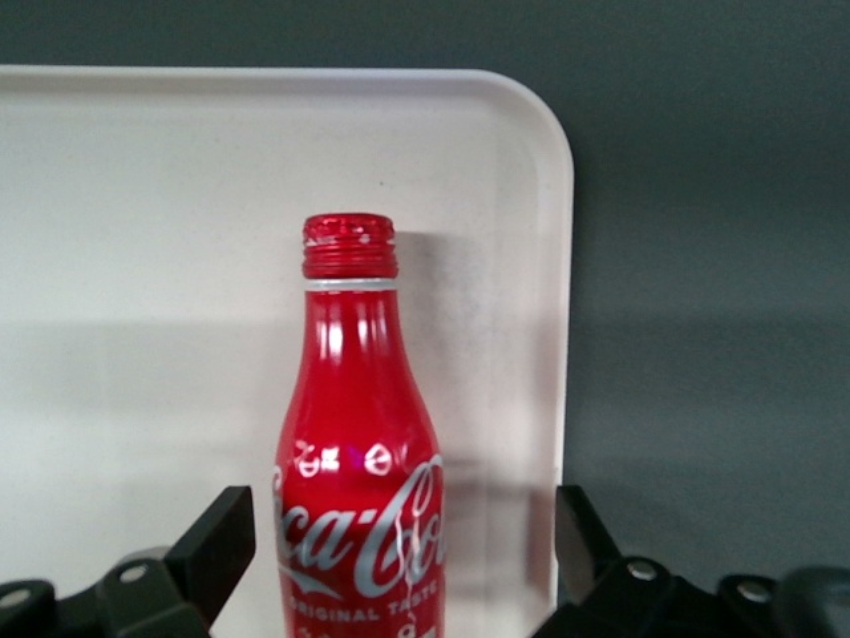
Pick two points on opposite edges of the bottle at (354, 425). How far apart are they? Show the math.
Actual size ≈ 4.2 cm
Endpoints: (283, 427), (432, 424)
Apparent size = sqrt((432 - 283)^2 + (427 - 424)^2) = 149 px
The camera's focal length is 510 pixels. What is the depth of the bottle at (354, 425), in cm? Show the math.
Distance from the camera = focal length * actual size / apparent size = 510 * 4.2 / 149 = 14.4 cm
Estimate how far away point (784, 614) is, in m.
0.083
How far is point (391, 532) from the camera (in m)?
0.134
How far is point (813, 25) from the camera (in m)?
0.176
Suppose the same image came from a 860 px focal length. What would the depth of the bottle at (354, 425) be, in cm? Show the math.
Distance from the camera = focal length * actual size / apparent size = 860 * 4.2 / 149 = 24.2 cm
